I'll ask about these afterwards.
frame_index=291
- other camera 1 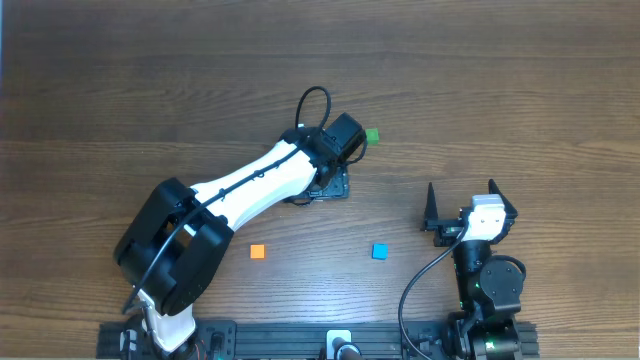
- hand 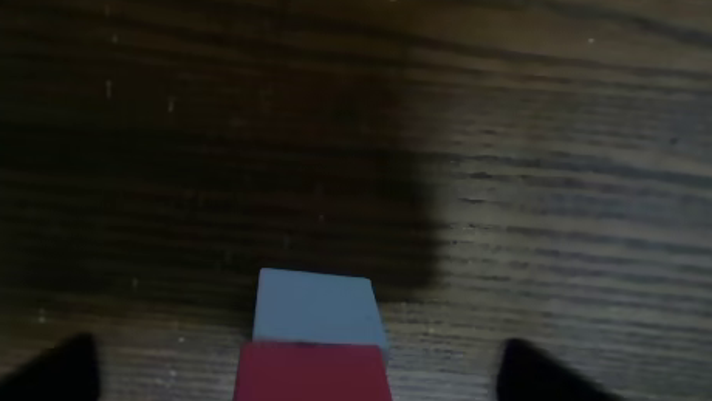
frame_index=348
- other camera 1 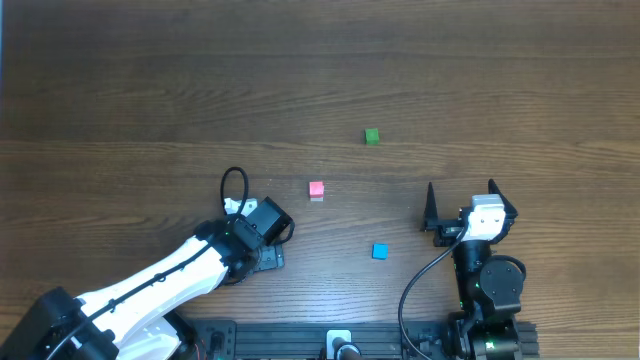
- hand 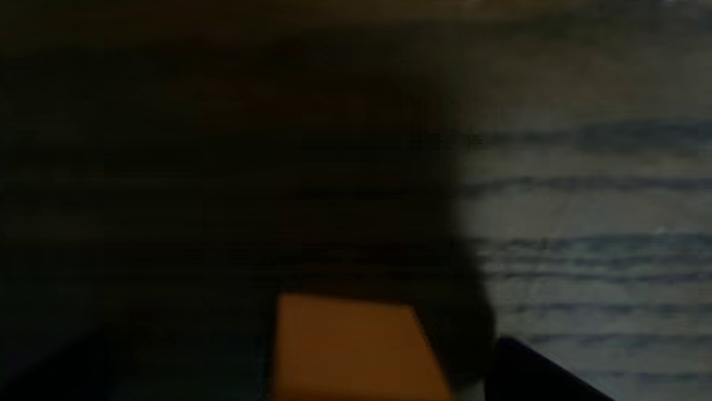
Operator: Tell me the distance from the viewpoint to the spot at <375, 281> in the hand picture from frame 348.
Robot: 96 millimeters
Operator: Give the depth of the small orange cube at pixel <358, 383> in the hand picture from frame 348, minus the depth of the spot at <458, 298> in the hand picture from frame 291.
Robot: -54 millimeters
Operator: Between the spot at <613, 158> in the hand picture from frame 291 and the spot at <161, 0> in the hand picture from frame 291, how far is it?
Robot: 102 millimeters
